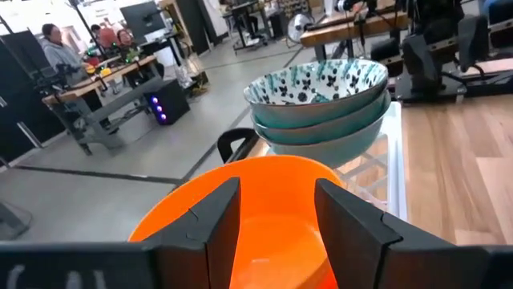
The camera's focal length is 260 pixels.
Relative to my gripper, is the patterned bowl located at x=313, y=92 on the left or the right? Format: JSON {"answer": "right"}
Relative to my gripper, is the near-edge bowl located at x=335, y=152 on the left or the right? Format: JSON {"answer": "right"}
Going 19 cm along the direction the fingers point: short of the near-edge bowl located at x=335, y=152 still? Format: JSON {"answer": false}
how far is the orange bowl located at x=280, y=217 in front of gripper along the direction its pointing
Answer in centimetres. Format: JSON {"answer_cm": 6.1}
Going 7 cm along the direction the fingers point: short of the patterned bowl located at x=313, y=92 still? Format: JSON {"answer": true}
